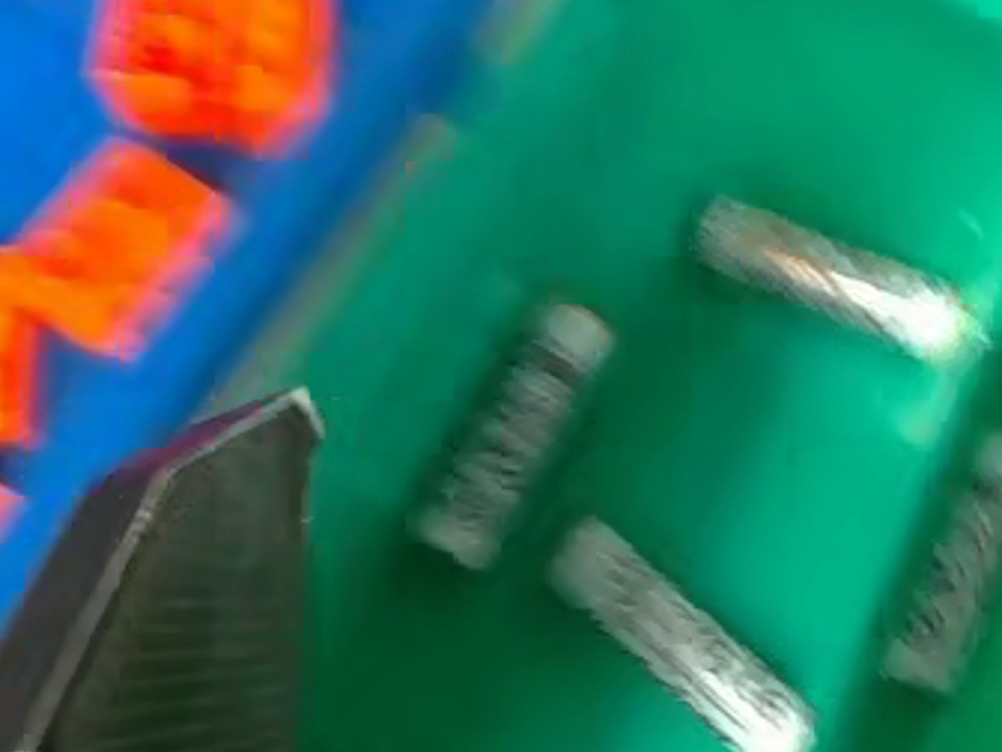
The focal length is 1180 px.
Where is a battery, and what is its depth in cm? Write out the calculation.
Location: (732, 690)
Edge pixels: (660, 675), (710, 620)
Apparent span = √((710 − 660)² + (675 − 620)²) = 74 px
Actual span ≈ 1.3 cm
Depth = focal length × actual span ÷ apparent span = 1180 × 1.3 ÷ 74 = 20.7 cm
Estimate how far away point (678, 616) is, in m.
0.20
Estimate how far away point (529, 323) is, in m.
0.21
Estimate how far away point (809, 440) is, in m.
0.22
